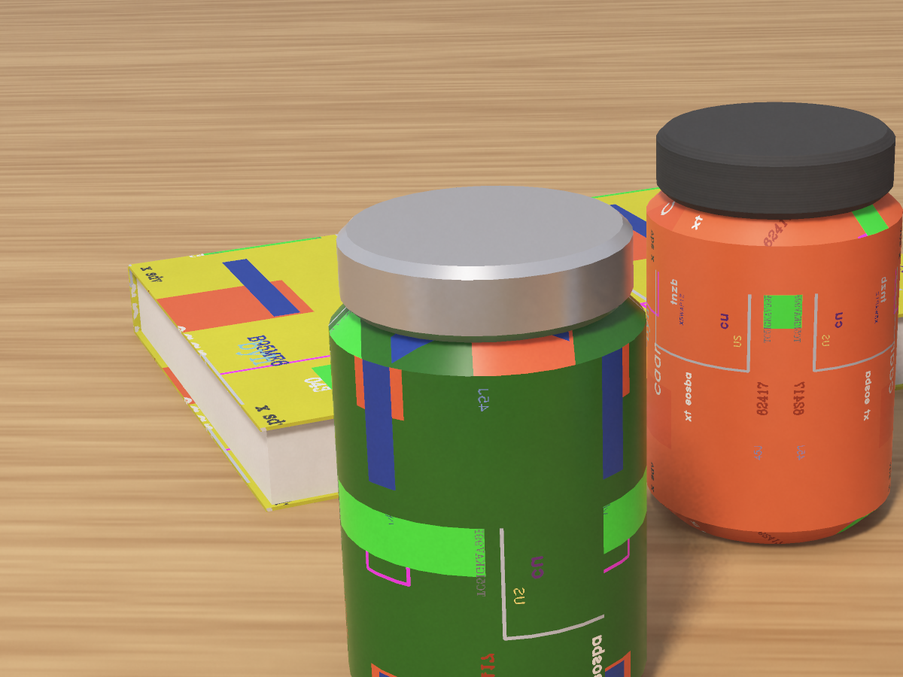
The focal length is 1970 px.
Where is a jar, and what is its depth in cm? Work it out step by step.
Location: (772, 320)
Endpoints: (774, 102), (774, 543)
Apparent span = 543 − 102 = 441 px
Physical span ≈ 10.9 cm
Depth = focal length × physical span ÷ apparent span = 1970 × 10.9 ÷ 441 = 48.7 cm
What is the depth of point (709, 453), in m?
0.47
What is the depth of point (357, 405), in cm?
38.3
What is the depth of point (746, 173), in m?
0.45
